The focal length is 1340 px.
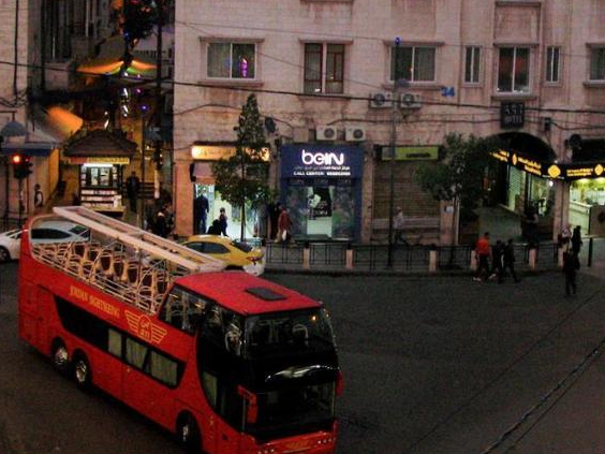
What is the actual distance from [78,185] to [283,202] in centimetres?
786

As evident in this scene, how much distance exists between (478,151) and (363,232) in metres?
4.34

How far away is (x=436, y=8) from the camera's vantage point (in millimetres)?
40142

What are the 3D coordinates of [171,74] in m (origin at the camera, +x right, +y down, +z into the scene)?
(-4.43, -5.17, 45.58)

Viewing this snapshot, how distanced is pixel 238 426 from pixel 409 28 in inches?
849

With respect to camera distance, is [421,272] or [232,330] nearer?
[232,330]

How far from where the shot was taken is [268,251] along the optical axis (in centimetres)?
3721

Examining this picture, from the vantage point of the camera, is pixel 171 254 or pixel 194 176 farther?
pixel 194 176

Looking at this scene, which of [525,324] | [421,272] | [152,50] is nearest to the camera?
[525,324]

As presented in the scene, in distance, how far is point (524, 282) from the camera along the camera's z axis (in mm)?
36167

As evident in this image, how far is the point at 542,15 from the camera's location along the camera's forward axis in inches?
1622

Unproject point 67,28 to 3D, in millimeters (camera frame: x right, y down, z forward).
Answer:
(-8028, -6799, 46213)

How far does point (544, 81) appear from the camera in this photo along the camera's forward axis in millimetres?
41477

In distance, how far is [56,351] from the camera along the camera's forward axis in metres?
27.2

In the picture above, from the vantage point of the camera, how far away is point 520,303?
3353cm

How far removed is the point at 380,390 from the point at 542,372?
3.55m

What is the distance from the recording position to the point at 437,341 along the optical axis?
29.6 meters

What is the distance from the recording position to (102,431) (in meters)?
23.9

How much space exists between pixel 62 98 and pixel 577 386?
952 inches

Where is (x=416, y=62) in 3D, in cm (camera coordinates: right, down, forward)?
(346, -497, 4026)

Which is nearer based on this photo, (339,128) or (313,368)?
(313,368)

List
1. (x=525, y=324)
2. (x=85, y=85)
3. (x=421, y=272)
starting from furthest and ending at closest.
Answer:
(x=85, y=85) → (x=421, y=272) → (x=525, y=324)

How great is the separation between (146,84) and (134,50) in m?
10.5
